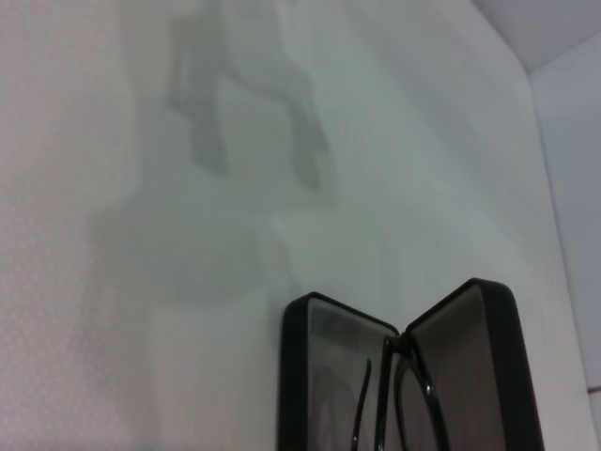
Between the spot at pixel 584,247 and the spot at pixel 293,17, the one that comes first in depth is the spot at pixel 293,17.
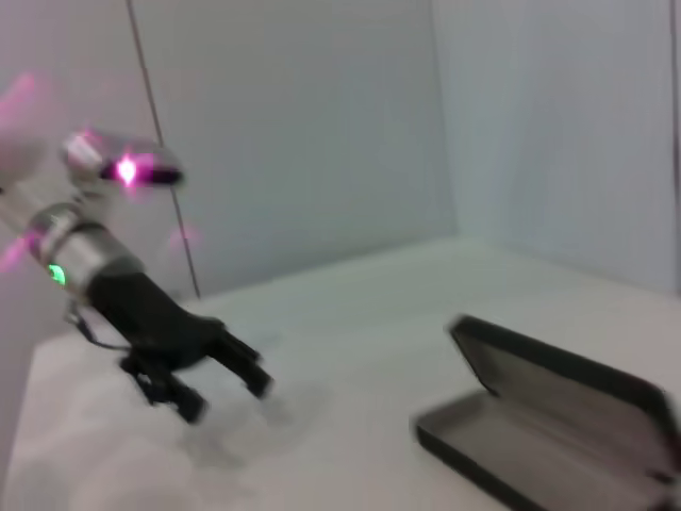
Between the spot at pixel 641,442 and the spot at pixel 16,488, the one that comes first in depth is the spot at pixel 641,442.
